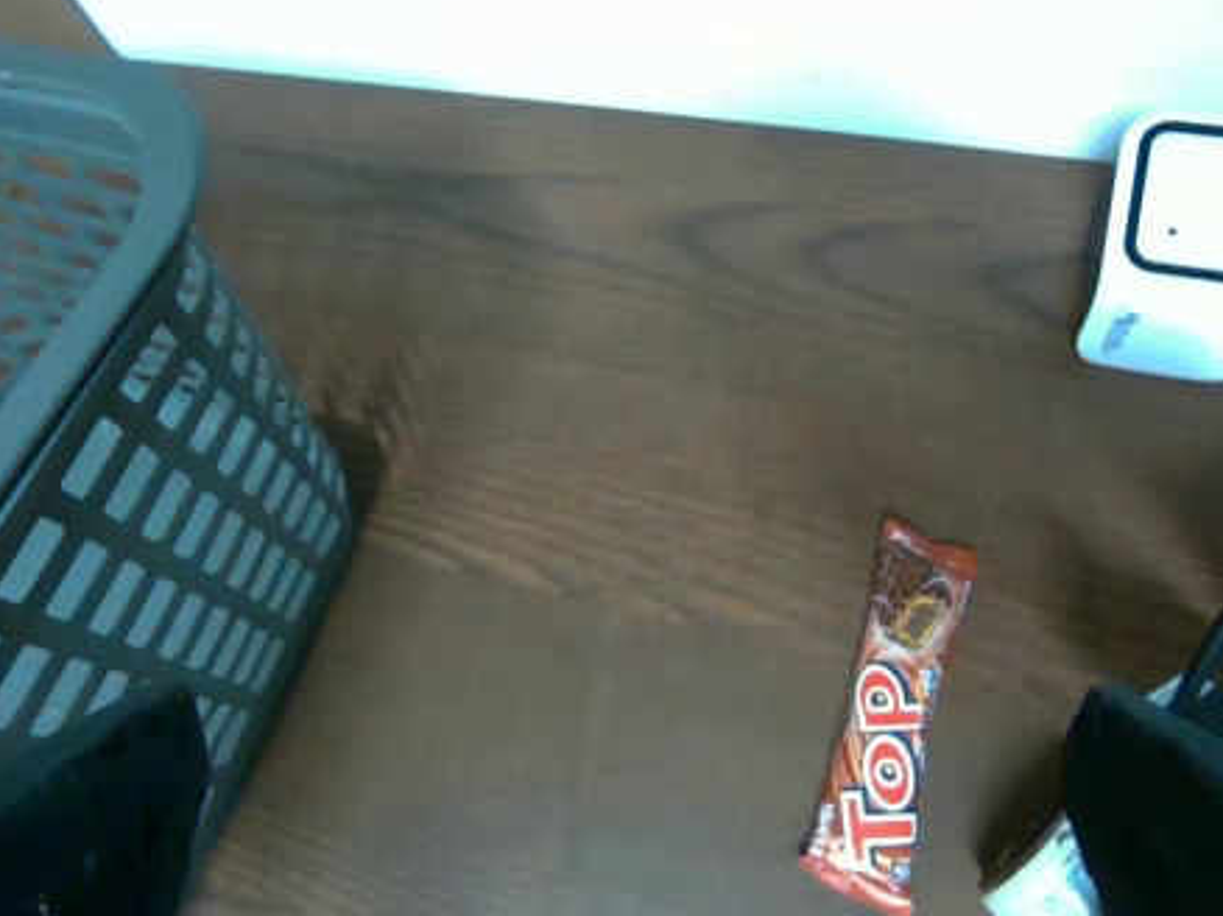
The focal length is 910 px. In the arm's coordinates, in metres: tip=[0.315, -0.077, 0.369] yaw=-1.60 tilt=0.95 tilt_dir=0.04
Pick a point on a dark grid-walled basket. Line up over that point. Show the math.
Dark grid-walled basket: pixel (40, 523)
Spot straight below the gripper: (698, 861)
Gap right in the picture: about -0.194 m
Gap up in the picture: about 0.084 m
Picture right, in the arm's axes = (cos(yaw), sin(yaw)) = (cos(-1.60), sin(-1.60)) = (-0.029, -1.000)
Picture up, in the arm's axes = (-sin(yaw), cos(yaw)) = (1.000, -0.029)
Move = gap right * picture right + gap up * picture up = -0.194 * (-0.029, -1.000) + 0.084 * (1.000, -0.029) = (0.090, 0.192) m
Goal = tip + move = (0.315, -0.077) + (0.090, 0.192) = (0.405, 0.115) m
Length of the move = sqrt(0.090^2 + 0.192^2) = 0.212 m
Already lined up (within 0.02 m)? 0.212 >= 0.02, so no
